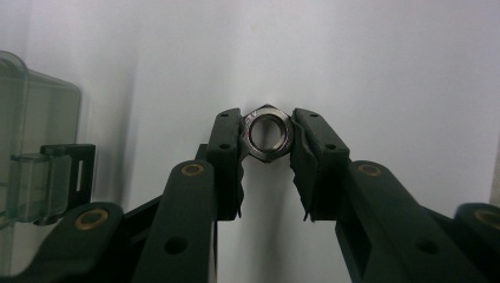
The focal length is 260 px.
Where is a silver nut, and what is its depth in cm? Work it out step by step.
Location: (268, 112)
Edges: (257, 110), (279, 155)
Size in pixels = √((279 − 257)² + (155 − 110)²) = 50 px
Actual size ≈ 1.9 cm
Depth = focal length × actual size / size in pixels = 260 × 1.9 / 50 = 9.9 cm
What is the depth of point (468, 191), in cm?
11.5
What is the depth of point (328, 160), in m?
0.070
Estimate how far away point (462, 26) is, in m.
0.114
